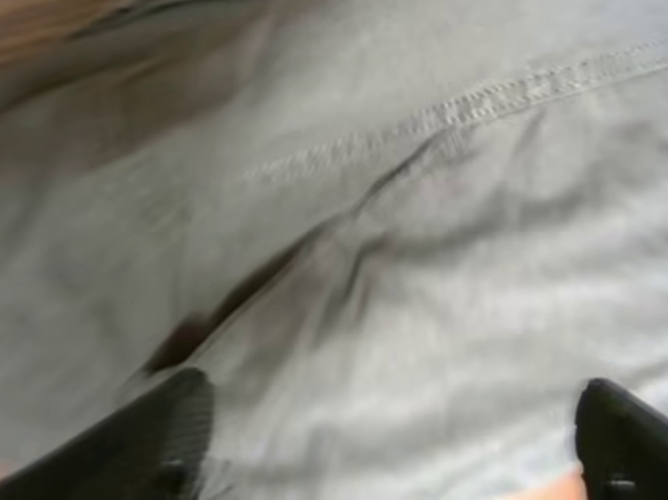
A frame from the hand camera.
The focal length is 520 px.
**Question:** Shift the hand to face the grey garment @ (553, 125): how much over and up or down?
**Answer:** 6.3 centimetres to the right; 1.2 centimetres up

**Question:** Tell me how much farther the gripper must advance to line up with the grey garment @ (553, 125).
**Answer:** Roughly 13.4 centimetres

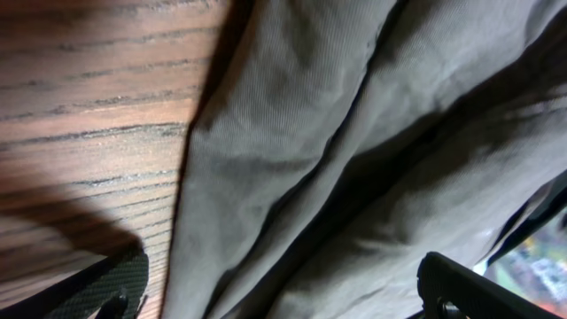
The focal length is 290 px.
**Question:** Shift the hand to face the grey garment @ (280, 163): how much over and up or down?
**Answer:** 0.0 centimetres to the left; 3.2 centimetres up

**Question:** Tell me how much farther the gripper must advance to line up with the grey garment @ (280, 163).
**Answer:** Roughly 0.9 centimetres

